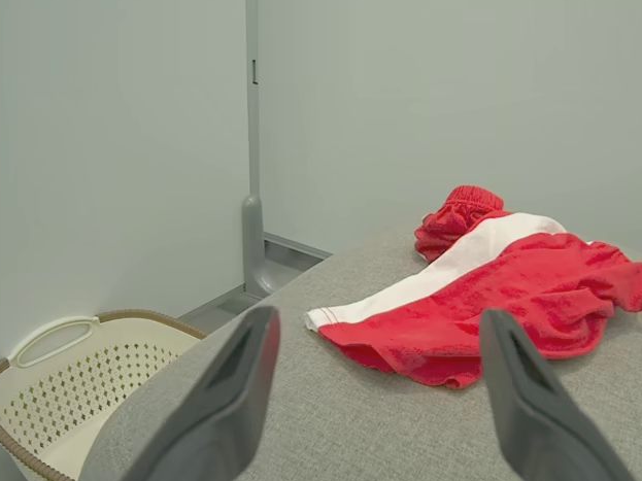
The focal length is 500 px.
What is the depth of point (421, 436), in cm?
26.3
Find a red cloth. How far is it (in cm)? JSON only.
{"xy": [475, 204], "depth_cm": 39.3}
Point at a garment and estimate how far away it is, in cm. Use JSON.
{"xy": [516, 266], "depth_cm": 33.9}
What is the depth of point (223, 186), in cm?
78.0
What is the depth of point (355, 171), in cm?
98.5
